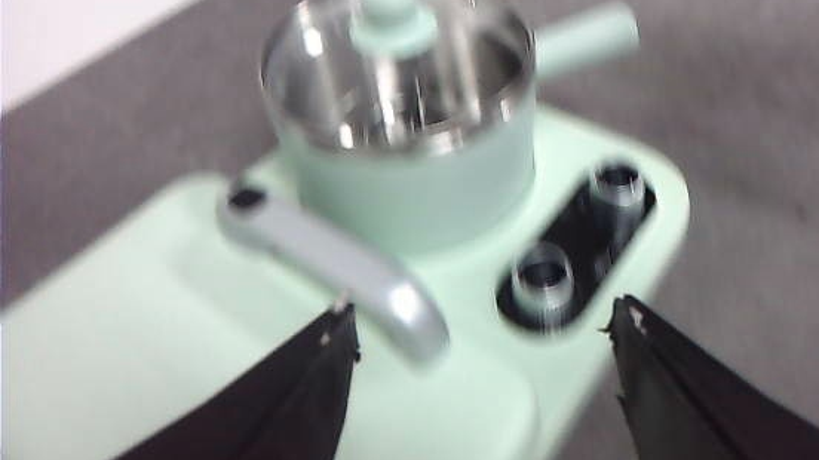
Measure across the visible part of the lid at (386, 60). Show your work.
Real size ≈ 15.7 cm
Edge pixels: (263, 60), (533, 60)
Size in the image = 533 - 263 = 270 px
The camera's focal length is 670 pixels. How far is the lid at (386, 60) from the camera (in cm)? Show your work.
Distance from the camera = focal length × real size / size in the image = 670 × 15.7 / 270 = 39.0 cm
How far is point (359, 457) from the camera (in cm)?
28.3
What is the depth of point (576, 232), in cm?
39.9
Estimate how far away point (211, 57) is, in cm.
65.2
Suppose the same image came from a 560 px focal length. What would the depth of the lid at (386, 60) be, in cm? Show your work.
Distance from the camera = focal length × real size / size in the image = 560 × 15.7 / 270 = 32.6 cm
